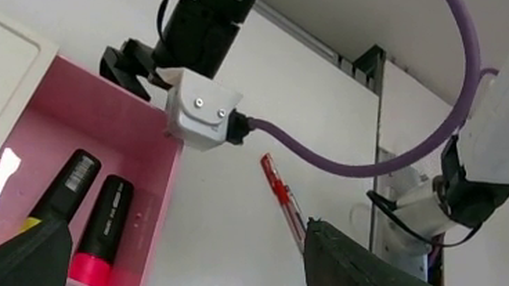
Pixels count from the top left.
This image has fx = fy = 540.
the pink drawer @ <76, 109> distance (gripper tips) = 11.3 inches
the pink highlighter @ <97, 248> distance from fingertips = 9.9 inches
